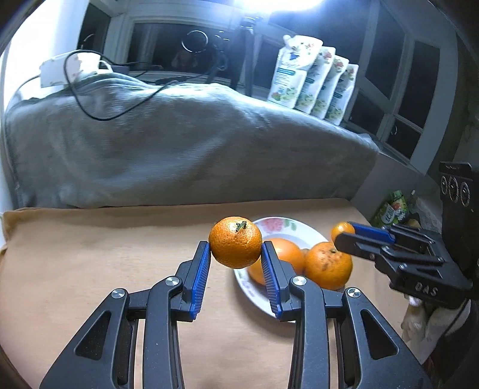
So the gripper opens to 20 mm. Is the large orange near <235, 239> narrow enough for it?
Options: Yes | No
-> No
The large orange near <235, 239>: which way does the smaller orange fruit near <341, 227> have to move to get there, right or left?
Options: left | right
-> left
